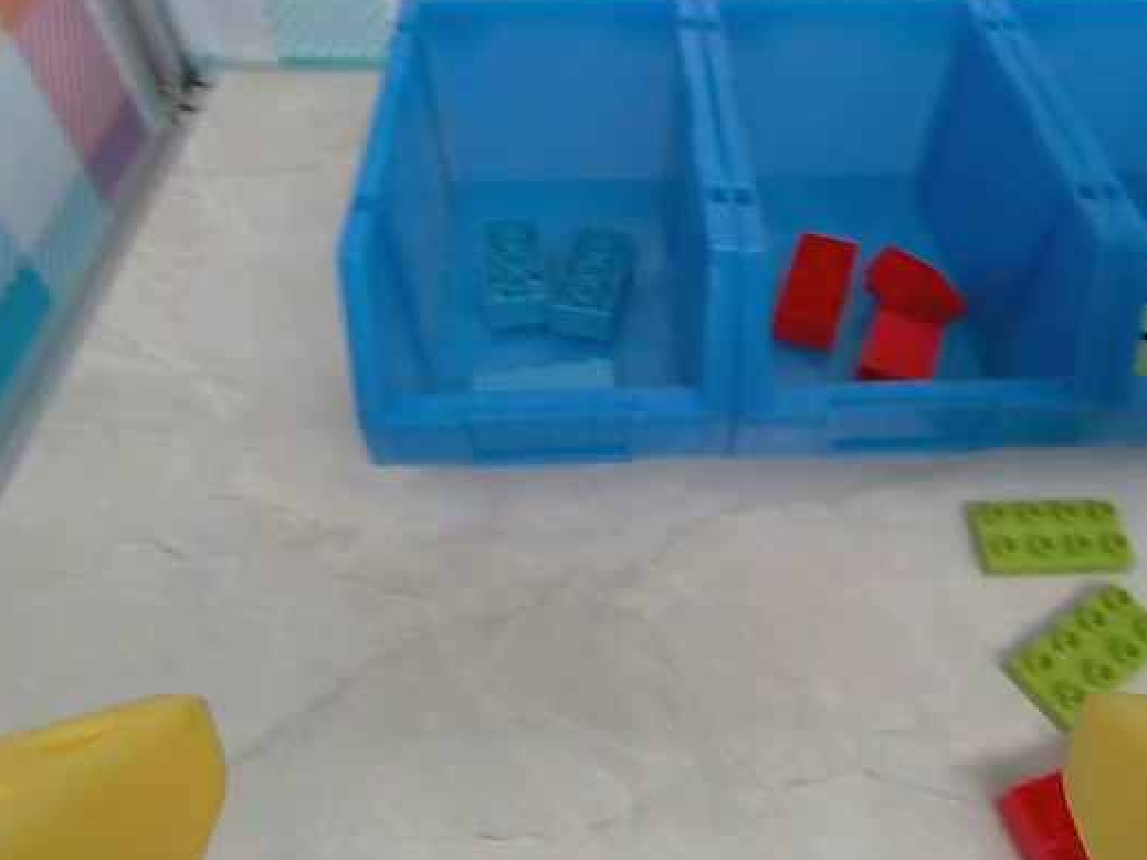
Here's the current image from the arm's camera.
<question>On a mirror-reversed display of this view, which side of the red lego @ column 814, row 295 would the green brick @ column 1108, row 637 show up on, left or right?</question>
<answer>left</answer>
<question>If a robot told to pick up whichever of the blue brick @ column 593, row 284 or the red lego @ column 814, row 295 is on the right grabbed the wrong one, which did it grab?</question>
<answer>the blue brick</answer>
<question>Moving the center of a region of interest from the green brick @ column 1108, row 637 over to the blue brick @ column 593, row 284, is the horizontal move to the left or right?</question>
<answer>left</answer>
